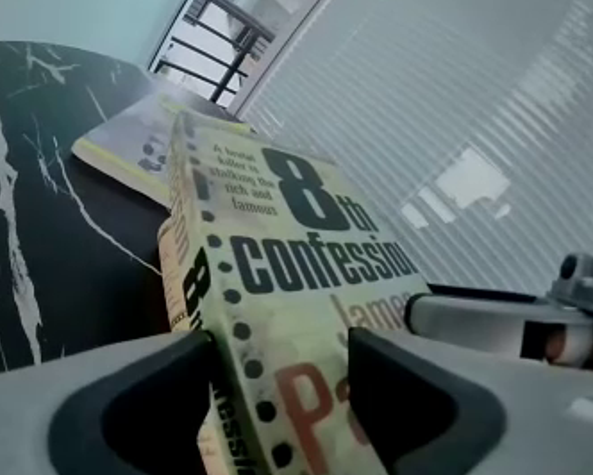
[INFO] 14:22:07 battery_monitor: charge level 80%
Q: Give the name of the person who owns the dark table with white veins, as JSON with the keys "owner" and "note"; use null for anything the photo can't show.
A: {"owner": null, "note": "The photo can't show who owns the table."}
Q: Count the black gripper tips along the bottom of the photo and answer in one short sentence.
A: There are two black gripper tips.
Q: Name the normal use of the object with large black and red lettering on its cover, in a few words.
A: Reading
Q: Depth reading at pixel (375, 183) in centimeters?
A: approximately 64.1 centimetres
Q: If you measured from the camera, how much farther would pixel (342, 31) be than pixel (529, 131) in centimeters?
A: approximately 18.5 centimetres
Q: What distance is pixel (483, 115) from the camera at in centimeters?
A: approximately 50.6 centimetres
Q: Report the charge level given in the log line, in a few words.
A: 80%
